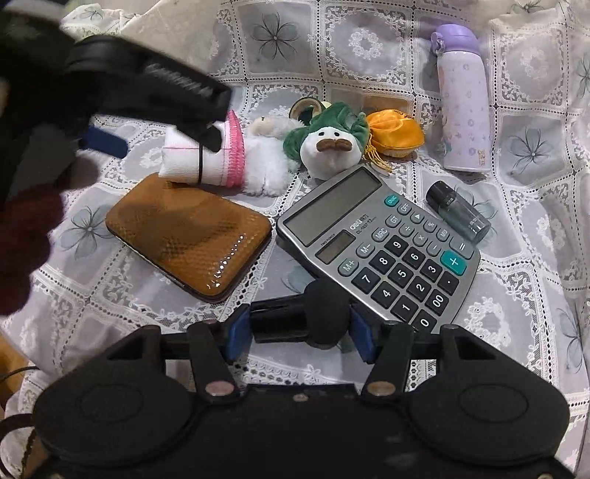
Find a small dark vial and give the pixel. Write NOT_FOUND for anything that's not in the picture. (459,217)
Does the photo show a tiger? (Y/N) N.
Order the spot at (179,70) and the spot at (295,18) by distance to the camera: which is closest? The spot at (179,70).
